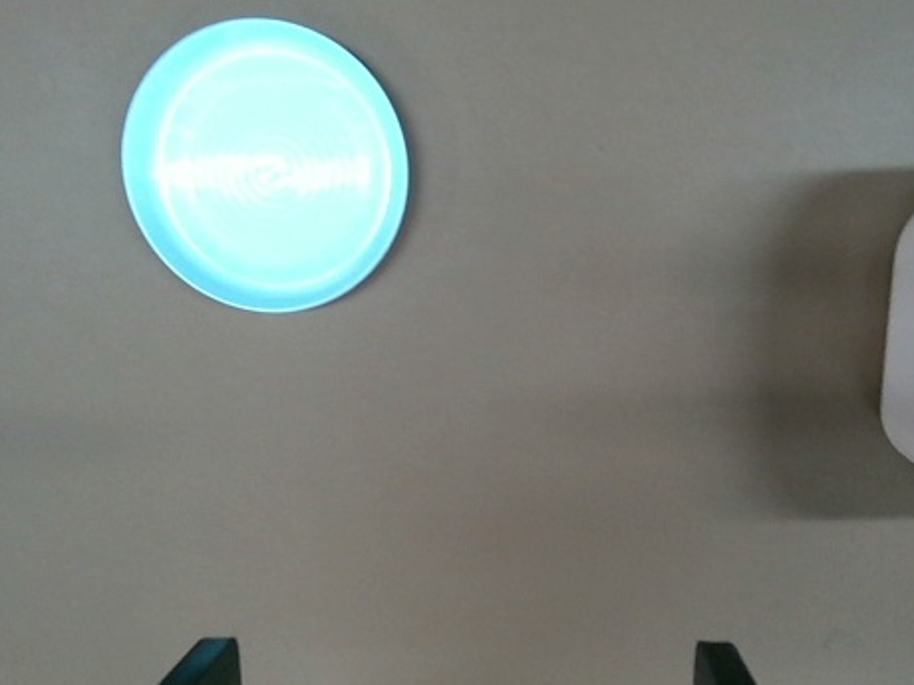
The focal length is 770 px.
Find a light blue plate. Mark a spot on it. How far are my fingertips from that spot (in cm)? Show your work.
Where the fingertips would meet: at (466, 684), depth ≈ 16.4 cm
Light blue plate: at (263, 151), depth ≈ 50.8 cm
Ahead = object depth − fingertip depth = 50.8 − 16.4 = 34.4 cm
Right of the fingertips ≈ -15.6 cm
Down from the fingertips ≈ -22.3 cm
Straight-line distance = √(ahead² + right² + down²) = √(34.4² + (-15.6)² + (-22.3)²) = 43.9 cm
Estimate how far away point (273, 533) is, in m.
0.58
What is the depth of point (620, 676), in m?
0.62
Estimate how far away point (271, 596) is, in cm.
59.1
